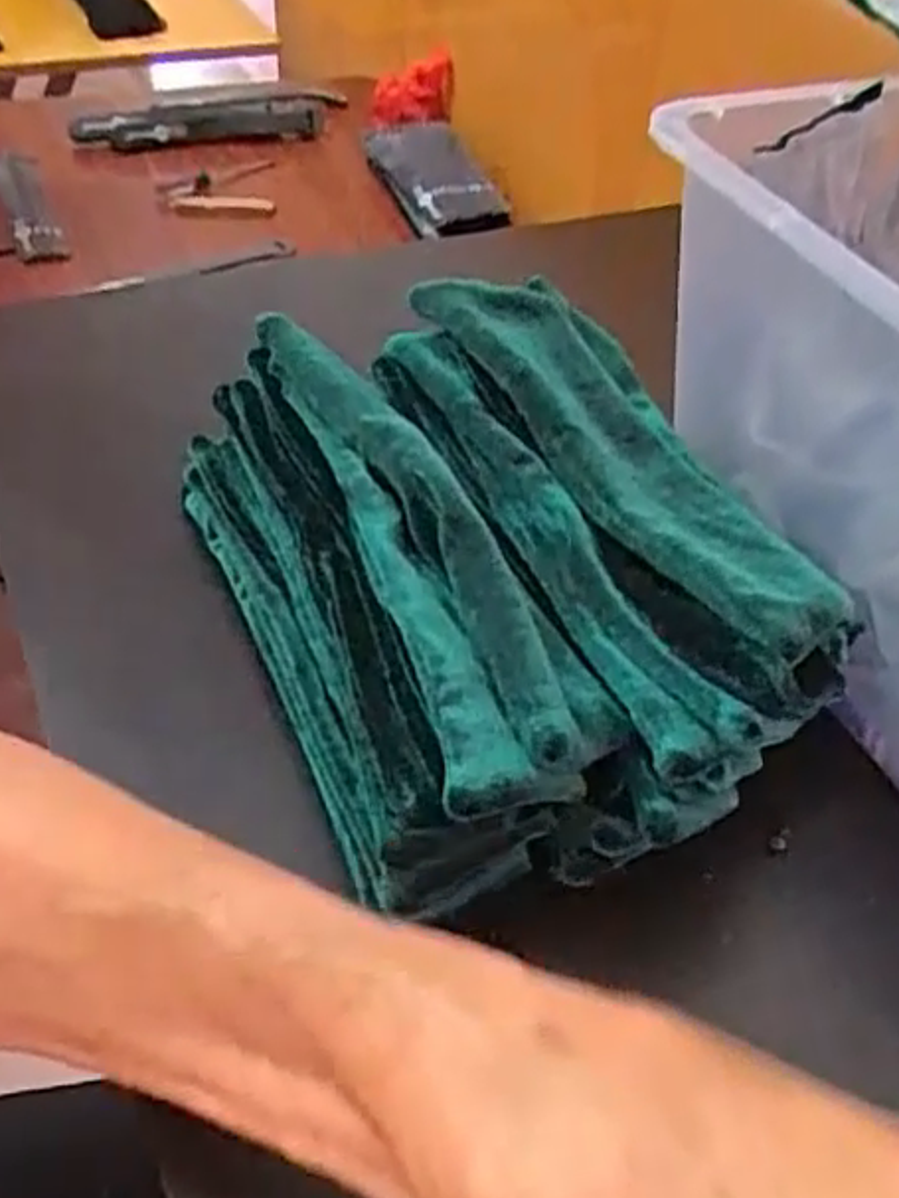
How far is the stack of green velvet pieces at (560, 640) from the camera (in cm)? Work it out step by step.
Opposite edges: (418, 285), (669, 846)
Physical span: about 17.7 cm
Span in the image = sqrt((669 - 418)^2 + (846 - 285)^2) = 615 px
Focal length: about 1140 px
Depth = focal length * physical span / span in the image = 1140 * 17.7 / 615 = 32.8 cm
